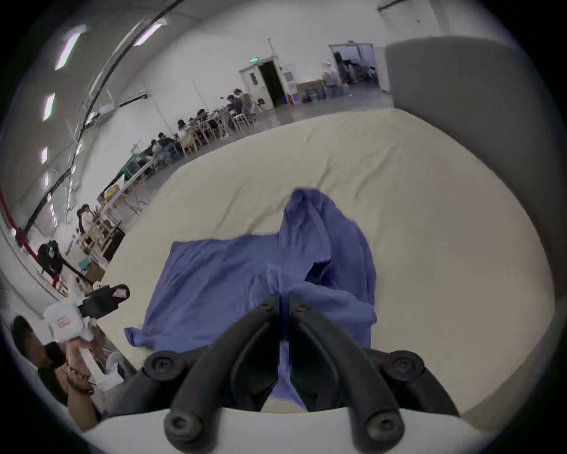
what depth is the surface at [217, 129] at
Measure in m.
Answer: 4.996
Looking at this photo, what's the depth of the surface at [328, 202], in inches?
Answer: 15.5
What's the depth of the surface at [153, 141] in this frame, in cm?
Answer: 485.9
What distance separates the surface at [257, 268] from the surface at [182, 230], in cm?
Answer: 39.5
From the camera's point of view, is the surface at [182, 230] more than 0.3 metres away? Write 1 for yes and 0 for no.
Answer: 1
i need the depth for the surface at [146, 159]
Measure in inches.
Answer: 216.8
